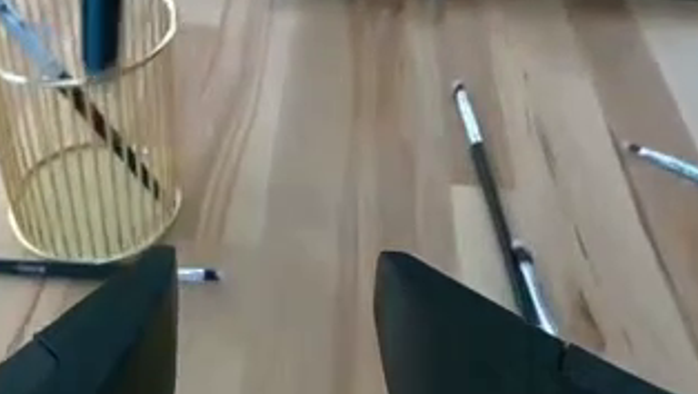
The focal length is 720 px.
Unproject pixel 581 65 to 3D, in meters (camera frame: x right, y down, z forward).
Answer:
(0.136, -0.079, 0.456)

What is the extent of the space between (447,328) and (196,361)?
0.21 meters

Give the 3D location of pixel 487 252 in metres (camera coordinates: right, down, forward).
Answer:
(0.061, 0.025, 0.343)

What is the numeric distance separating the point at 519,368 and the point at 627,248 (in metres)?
0.30

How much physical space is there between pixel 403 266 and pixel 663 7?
47.6 centimetres

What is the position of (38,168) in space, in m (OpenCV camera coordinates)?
(-0.127, -0.012, 0.278)

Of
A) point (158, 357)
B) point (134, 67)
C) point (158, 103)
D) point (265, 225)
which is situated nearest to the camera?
point (158, 357)

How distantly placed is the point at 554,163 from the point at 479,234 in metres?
0.07

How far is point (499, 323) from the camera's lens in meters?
0.09

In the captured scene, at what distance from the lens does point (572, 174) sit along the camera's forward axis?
387 mm

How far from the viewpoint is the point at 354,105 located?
0.40 m

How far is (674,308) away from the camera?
337mm

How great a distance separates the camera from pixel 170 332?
9.0cm

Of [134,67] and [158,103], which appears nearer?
[134,67]

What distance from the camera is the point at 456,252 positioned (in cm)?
34.0

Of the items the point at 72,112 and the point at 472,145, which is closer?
the point at 72,112

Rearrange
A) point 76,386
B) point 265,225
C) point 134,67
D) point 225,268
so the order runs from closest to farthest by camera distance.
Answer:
point 76,386 < point 134,67 < point 225,268 < point 265,225

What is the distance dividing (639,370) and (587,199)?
94 mm

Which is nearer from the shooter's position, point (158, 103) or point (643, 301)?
point (158, 103)

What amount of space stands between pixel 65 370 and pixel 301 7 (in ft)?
1.39

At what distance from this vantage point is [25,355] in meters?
0.07

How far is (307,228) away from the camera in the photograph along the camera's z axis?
33.7 cm

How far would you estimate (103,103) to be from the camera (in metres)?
0.25
